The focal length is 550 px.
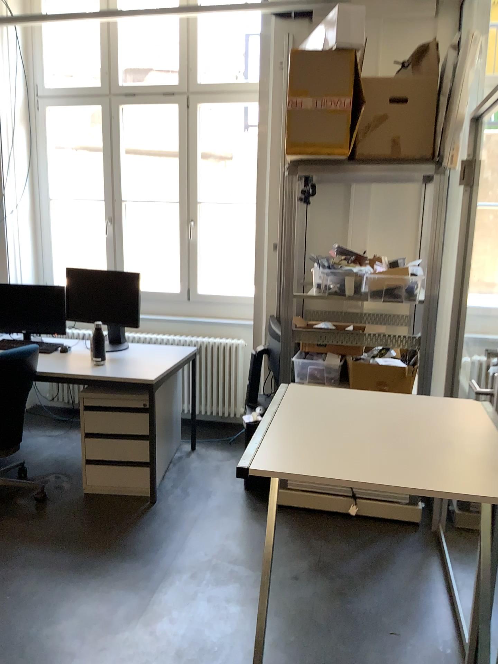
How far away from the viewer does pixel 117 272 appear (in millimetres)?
3686

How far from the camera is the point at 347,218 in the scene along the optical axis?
140 inches

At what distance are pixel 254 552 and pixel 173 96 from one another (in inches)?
127

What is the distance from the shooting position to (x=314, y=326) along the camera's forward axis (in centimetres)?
322

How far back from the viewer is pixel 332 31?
2412 mm

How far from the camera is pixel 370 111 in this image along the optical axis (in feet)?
8.65

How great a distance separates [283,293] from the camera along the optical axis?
294cm

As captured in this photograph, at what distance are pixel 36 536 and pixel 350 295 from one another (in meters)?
2.00

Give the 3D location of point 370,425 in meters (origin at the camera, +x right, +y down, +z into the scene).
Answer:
(0.31, 0.25, 1.38)

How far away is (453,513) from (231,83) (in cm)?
321

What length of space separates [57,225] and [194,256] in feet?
3.93

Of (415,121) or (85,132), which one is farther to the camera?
(85,132)

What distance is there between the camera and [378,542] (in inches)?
110

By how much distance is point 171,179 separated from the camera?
4324 millimetres

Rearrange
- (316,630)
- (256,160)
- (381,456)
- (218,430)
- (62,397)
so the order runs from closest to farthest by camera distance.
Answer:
(381,456) → (316,630) → (256,160) → (218,430) → (62,397)

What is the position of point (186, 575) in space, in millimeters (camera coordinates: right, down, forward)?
(-275, 1130, 2488)

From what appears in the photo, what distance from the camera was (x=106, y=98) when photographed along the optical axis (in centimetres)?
424

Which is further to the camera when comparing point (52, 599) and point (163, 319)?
point (163, 319)

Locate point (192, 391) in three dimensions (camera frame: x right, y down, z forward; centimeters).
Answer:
(-43, 52, 426)

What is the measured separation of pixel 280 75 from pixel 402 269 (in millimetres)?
1534

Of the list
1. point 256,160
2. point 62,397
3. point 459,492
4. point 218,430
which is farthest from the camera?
point 62,397

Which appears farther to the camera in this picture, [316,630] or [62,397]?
[62,397]

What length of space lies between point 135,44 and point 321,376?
9.83 ft
